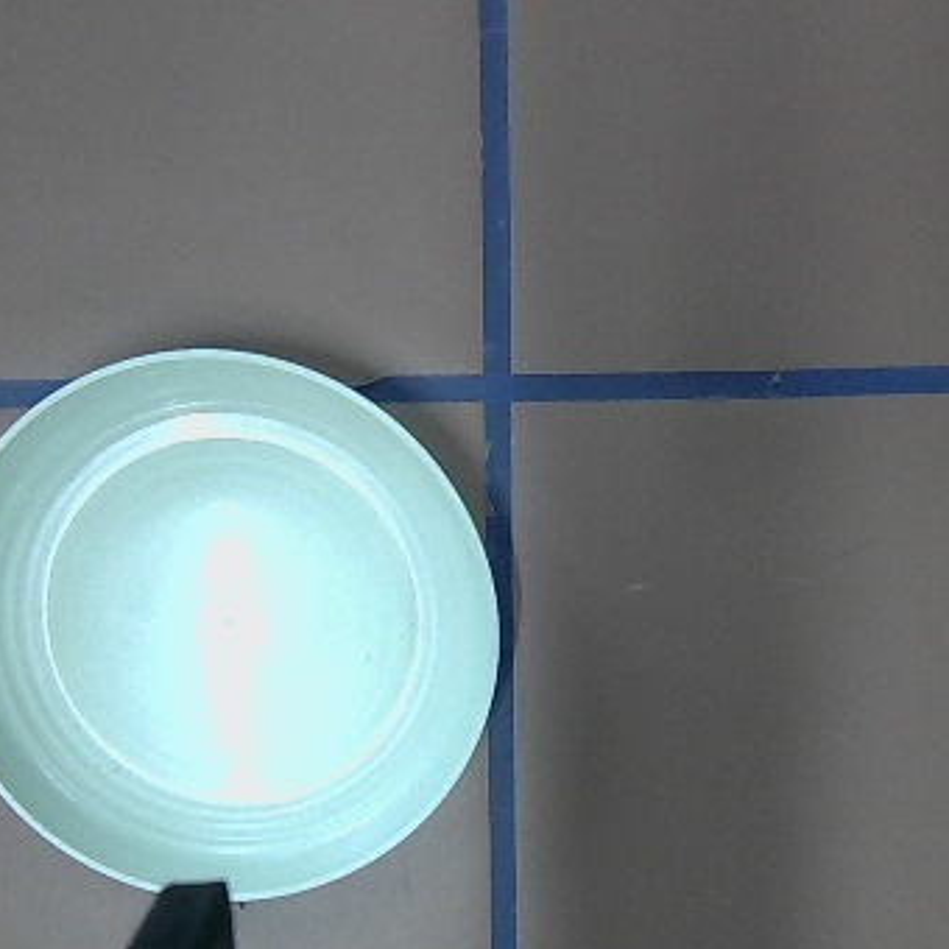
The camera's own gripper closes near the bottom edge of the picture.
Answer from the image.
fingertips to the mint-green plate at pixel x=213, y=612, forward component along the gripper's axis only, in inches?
12.3 in in the pointing direction.
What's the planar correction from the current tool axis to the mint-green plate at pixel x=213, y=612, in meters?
To line the gripper up with the mint-green plate at pixel x=213, y=612 in its own frame, it should move 0.134 m to the left and 0.033 m down.
